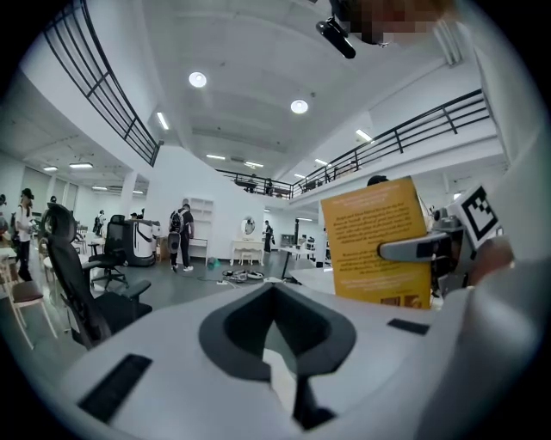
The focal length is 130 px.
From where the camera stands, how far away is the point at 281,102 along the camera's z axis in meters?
3.88

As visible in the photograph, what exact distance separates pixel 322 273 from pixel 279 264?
3.28m

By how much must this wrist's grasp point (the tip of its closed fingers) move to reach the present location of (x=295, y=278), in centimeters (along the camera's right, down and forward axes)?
(18.0, 48.5, 101.3)

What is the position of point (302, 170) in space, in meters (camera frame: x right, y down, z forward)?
(1.792, -3.280, 8.083)

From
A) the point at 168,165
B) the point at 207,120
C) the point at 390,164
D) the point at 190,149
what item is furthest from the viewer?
the point at 190,149

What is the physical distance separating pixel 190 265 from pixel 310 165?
7.74 metres

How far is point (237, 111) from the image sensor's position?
4336 mm

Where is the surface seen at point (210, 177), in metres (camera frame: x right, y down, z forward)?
(-2.060, -1.376, 3.774)

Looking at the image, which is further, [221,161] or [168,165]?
[221,161]

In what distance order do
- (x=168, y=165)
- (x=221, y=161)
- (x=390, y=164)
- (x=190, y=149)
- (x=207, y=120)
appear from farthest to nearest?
(x=221, y=161)
(x=190, y=149)
(x=207, y=120)
(x=168, y=165)
(x=390, y=164)

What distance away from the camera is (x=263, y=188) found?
6526 millimetres

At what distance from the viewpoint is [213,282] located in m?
2.34

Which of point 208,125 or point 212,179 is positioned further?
point 208,125

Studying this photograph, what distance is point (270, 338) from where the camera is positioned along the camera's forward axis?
3.797 ft

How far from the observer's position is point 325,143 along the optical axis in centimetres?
544.7

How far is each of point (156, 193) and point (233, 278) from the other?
355.4 cm

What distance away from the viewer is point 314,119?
440.7 cm

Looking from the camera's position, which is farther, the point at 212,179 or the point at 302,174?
the point at 302,174

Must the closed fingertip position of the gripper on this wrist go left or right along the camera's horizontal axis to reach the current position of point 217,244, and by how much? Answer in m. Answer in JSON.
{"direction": "left", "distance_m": 1.792}

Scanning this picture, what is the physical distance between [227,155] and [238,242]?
240.42 inches

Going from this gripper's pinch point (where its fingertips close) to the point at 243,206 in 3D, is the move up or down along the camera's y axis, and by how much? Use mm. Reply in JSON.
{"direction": "up", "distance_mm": 508}

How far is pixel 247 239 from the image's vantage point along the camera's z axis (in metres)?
4.12

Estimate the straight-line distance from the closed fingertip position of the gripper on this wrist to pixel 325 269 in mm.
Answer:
1597

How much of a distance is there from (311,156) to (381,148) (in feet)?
13.96

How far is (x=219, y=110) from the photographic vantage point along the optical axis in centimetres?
419.3

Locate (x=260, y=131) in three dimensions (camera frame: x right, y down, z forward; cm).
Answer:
(-70.6, -428.7, 545.9)

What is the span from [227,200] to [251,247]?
1655 millimetres
